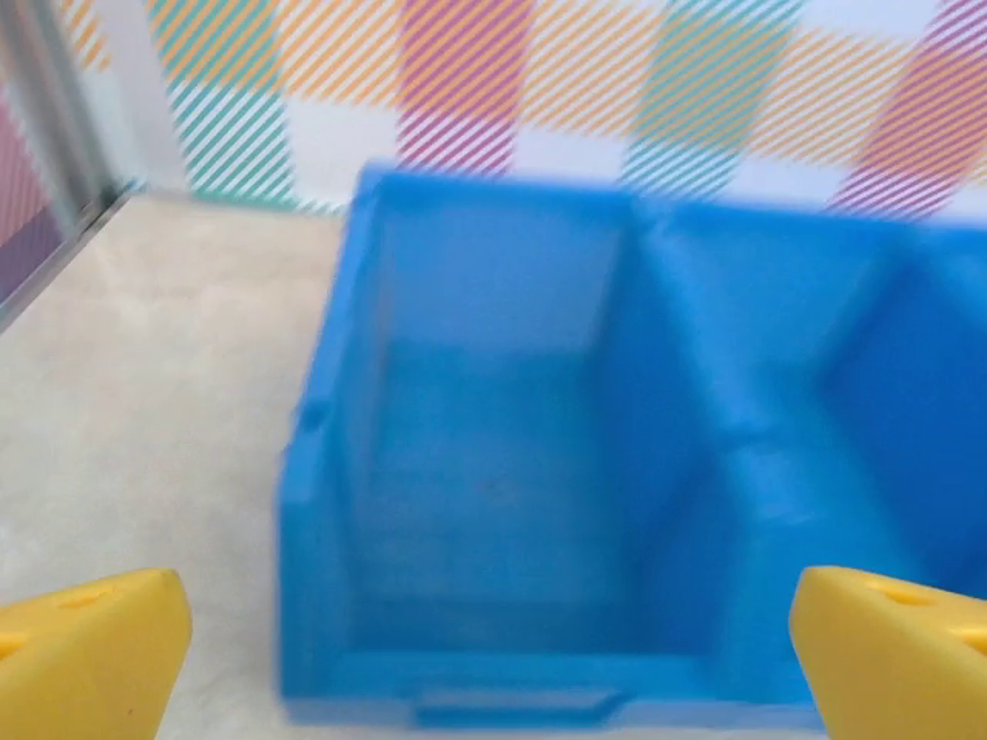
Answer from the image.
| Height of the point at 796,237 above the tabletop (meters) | 0.10 |
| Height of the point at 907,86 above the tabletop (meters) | 0.14 |
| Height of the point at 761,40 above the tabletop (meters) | 0.15 |
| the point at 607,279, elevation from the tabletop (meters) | 0.06 |
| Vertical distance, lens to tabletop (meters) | 0.26 |
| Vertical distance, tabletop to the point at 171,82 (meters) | 0.07 |
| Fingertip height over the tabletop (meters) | 0.17 |
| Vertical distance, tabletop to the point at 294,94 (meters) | 0.08 |
